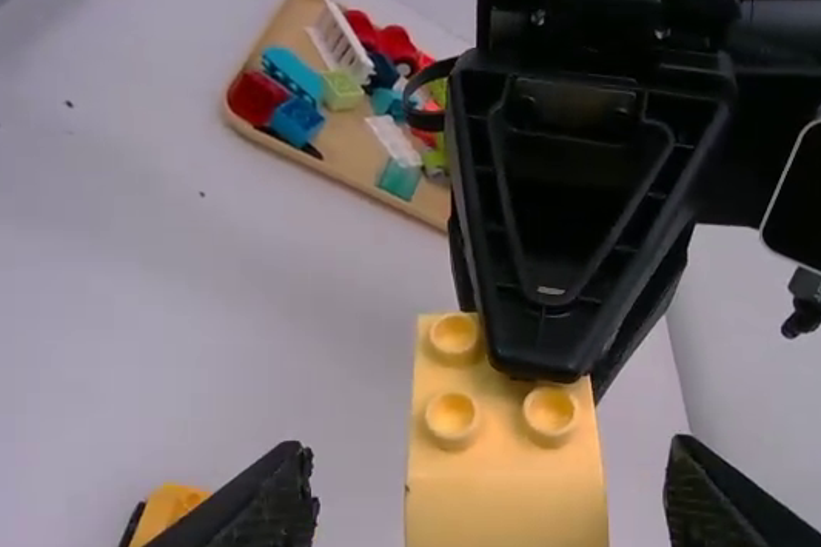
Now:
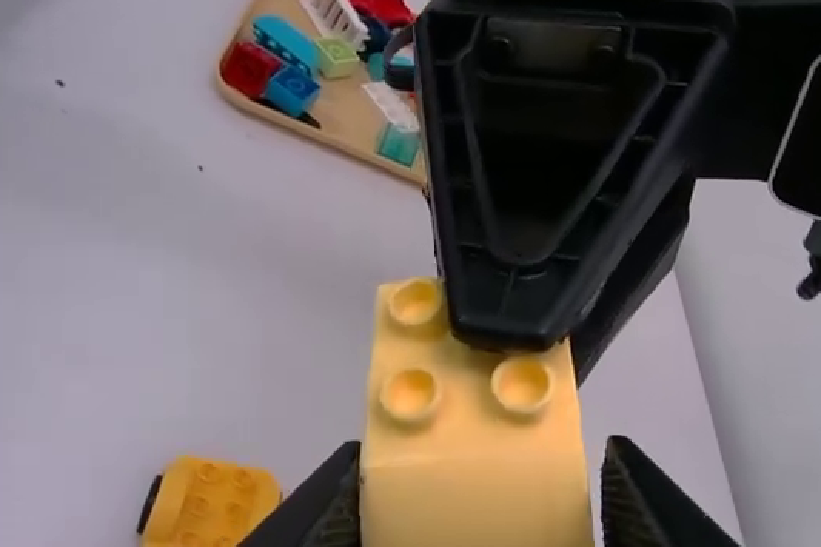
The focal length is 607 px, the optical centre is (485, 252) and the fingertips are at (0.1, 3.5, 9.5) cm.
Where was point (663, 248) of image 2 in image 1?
[664, 289]
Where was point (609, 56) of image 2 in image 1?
[624, 117]
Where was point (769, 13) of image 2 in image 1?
[764, 79]
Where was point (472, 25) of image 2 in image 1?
[502, 83]
